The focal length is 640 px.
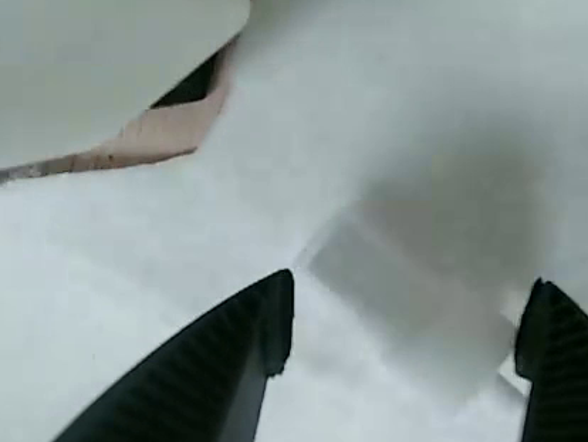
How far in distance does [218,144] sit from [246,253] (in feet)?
0.09

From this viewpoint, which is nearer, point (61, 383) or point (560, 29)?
point (560, 29)

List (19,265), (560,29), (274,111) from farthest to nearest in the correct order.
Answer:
1. (19,265)
2. (274,111)
3. (560,29)

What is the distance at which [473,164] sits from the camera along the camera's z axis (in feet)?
0.45

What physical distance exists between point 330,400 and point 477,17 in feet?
0.31

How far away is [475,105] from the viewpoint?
0.14 metres

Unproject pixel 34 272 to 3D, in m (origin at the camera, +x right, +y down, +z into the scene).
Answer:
(-0.075, 0.015, 0.191)

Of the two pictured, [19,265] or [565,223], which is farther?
[19,265]

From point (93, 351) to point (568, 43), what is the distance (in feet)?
0.49

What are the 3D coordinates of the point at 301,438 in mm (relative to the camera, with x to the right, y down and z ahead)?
(2, 55, 162)

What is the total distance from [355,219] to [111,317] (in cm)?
7.7

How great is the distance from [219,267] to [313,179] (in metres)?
0.04

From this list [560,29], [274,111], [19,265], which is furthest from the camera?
[19,265]

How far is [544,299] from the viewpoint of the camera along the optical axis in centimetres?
12.2

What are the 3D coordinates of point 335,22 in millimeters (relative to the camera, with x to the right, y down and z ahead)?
(9, -44, 141)

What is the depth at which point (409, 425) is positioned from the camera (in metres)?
0.15

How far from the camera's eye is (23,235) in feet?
0.62

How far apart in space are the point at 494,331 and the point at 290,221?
0.178 feet

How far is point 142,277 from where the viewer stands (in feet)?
0.57

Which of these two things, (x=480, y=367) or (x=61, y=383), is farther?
(x=61, y=383)

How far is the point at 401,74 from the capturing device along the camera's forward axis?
139 mm

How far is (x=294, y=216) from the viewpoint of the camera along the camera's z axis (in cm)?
15.6

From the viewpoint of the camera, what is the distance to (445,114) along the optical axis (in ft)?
0.45
